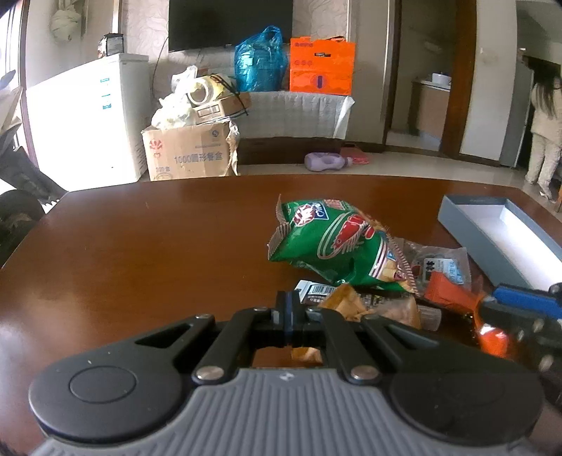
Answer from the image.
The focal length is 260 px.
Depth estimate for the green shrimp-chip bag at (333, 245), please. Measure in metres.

0.21

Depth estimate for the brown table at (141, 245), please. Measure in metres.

0.29

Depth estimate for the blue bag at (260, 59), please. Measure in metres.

1.37

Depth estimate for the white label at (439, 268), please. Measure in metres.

0.23

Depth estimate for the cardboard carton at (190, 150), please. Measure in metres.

1.25

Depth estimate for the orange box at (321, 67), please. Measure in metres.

1.40

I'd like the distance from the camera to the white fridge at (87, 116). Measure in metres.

1.10

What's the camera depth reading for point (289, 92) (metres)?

1.48

